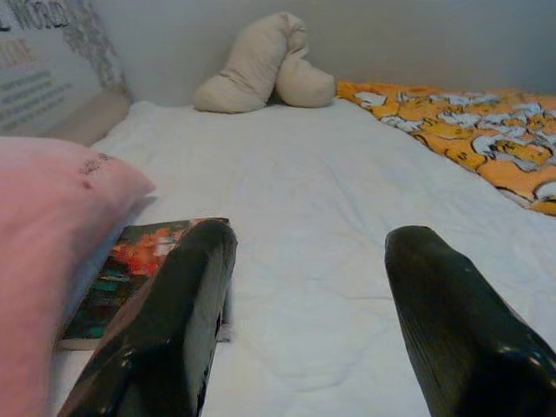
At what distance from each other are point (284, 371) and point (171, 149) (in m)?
0.62

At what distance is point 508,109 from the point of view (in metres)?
1.11

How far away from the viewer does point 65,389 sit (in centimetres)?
28.0

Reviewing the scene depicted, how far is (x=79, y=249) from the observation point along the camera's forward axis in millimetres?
336

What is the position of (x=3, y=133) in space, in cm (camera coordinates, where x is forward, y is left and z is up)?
(59.6, 46.8, 13.1)

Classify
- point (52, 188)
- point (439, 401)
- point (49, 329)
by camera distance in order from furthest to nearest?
1. point (52, 188)
2. point (49, 329)
3. point (439, 401)

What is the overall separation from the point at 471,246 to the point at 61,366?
47.2cm

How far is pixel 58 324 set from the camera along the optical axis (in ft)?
0.93

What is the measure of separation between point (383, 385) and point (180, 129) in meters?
0.83

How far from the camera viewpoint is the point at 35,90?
0.70 m

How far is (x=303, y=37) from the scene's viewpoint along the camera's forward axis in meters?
1.17

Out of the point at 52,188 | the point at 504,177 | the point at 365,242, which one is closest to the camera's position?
the point at 52,188

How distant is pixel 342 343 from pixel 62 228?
27.5 centimetres

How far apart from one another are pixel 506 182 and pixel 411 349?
25.73 inches

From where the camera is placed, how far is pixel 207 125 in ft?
3.19

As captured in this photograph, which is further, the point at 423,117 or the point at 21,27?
the point at 423,117

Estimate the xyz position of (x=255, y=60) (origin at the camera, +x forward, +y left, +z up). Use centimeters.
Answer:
(113.5, 8.0, 48.4)

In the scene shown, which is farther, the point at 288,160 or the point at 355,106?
the point at 355,106

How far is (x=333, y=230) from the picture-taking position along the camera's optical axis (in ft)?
1.63

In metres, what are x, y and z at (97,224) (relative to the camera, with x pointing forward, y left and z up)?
(0.380, 0.197, -0.015)

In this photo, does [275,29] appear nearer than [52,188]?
No

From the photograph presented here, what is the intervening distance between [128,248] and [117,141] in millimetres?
526

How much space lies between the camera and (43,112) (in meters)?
0.72
